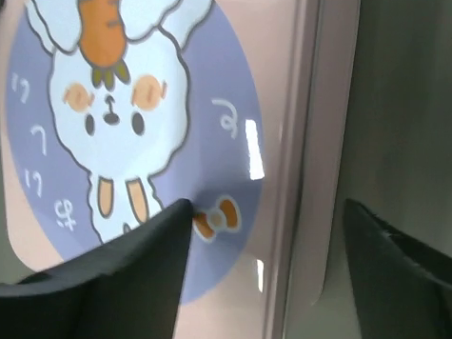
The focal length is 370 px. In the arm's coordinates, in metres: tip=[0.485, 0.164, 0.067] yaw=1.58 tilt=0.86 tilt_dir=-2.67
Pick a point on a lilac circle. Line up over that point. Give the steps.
Lilac circle: pixel (207, 169)
Where the gripper would land: (267, 207)
Gap right in the image: about -0.017 m
Gap up in the image: about 0.016 m
Image right, in the arm's axes = (cos(yaw), sin(yaw)) = (cos(1.58), sin(1.58)) = (-0.009, 1.000)
Image up, in the arm's axes = (-sin(yaw), cos(yaw)) = (-1.000, -0.009)
Move = gap right * image right + gap up * image up = -0.017 * (-0.009, 1.000) + 0.016 * (-1.000, -0.009) = (-0.016, -0.017) m
New position = tip + move = (0.485, 0.164) + (-0.016, -0.017) = (0.469, 0.147) m
Length of the move = sqrt((-0.016)^2 + (-0.017)^2) = 0.023 m
Lined up already (within 0.02 m)? 0.023 >= 0.02, so no
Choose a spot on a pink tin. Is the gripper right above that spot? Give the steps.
Pink tin: pixel (174, 58)
Where the gripper would land: (267, 207)
Gap right in the image: about -0.030 m
Gap up in the image: about 0.057 m
Image right, in the arm's axes = (cos(yaw), sin(yaw)) = (cos(1.58), sin(1.58)) = (-0.009, 1.000)
Image up, in the arm's axes = (-sin(yaw), cos(yaw)) = (-1.000, -0.009)
Move = gap right * image right + gap up * image up = -0.030 * (-0.009, 1.000) + 0.057 * (-1.000, -0.009) = (-0.057, -0.031) m
New position = tip + move = (0.485, 0.164) + (-0.057, -0.031) = (0.428, 0.133) m
Length of the move = sqrt((-0.057)^2 + (-0.031)^2) = 0.065 m
Lined up (within 0.02 m)? 0.065 >= 0.02, so no
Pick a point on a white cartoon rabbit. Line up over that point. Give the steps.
White cartoon rabbit: pixel (115, 12)
Where the gripper would land: (267, 207)
Gap right in the image: about -0.060 m
Gap up in the image: about 0.078 m
Image right, in the arm's axes = (cos(yaw), sin(yaw)) = (cos(1.58), sin(1.58)) = (-0.009, 1.000)
Image up, in the arm's axes = (-sin(yaw), cos(yaw)) = (-1.000, -0.009)
Move = gap right * image right + gap up * image up = -0.060 * (-0.009, 1.000) + 0.078 * (-1.000, -0.009) = (-0.077, -0.061) m
New position = tip + move = (0.485, 0.164) + (-0.077, -0.061) = (0.408, 0.103) m
Length of the move = sqrt((-0.077)^2 + (-0.061)^2) = 0.098 m
Lined up already (within 0.02 m)? 0.098 >= 0.02, so no
